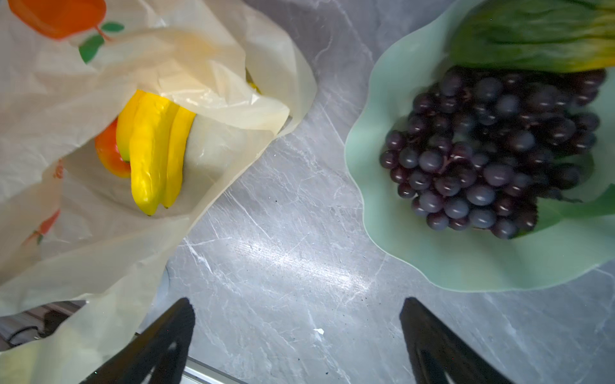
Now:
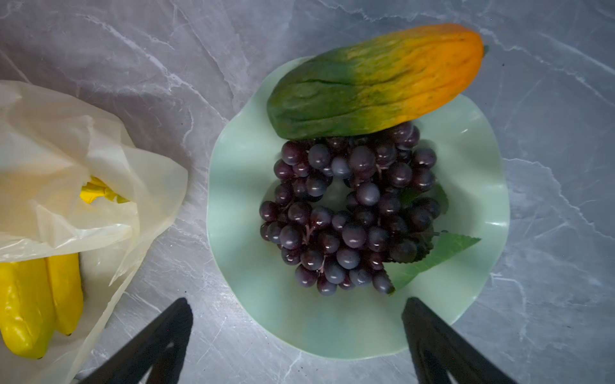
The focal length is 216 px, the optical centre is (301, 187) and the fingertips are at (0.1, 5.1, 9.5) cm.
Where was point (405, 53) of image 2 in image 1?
out of view
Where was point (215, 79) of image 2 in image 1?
[367, 4]
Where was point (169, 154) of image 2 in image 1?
[309, 64]
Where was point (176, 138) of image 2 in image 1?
[309, 54]
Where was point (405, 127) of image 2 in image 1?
[599, 77]
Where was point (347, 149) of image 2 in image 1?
[520, 88]
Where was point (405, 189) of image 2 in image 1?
[556, 147]
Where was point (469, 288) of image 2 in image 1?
[591, 257]
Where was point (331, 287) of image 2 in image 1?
[443, 222]
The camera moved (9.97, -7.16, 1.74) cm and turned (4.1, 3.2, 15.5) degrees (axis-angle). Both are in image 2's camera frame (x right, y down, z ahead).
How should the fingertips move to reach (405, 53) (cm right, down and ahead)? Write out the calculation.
Match in image 1: out of view, so can't triangulate
Estimated depth ≈ 10.9 cm
Right of the camera ≈ 5.3 cm
Down from the camera ≈ -6.3 cm
From the fingertips = (right, down, depth) − fingertips = (5.3, -6.3, 10.9) − (0.1, 5.1, 9.5) = (5.2, -11.4, 1.4) cm
Between the fingers? no
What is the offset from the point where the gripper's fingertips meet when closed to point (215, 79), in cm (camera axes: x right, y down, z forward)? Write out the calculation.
Match in image 1: (367, 4)
Lens distortion: small
Without the rotation = (367, 4) rotated by (-4.1, -3.2, -15.5) degrees = (305, 22)
Disparity in x = 305 − 215 = 90 px
Pixels from centre = 305 − 301 = 4 px
Depth = (focal length × move right − pixels from centre × move ahead) ÷ disparity = (216 × 9.97 − 4 × 1.74) ÷ 90 = (2153.52 − 6.96) ÷ 90 = 2146.56 ÷ 90 = 23.9 cm
Right of the camera ≈ -9.4 cm
Down from the camera ≈ -11.2 cm
From the fingertips = (right, down, depth) − fingertips = (-9.4, -11.2, 23.9) − (0.1, 5.1, 9.5) = (-9.5, -16.3, 14.4) cm
Between the fingers? no
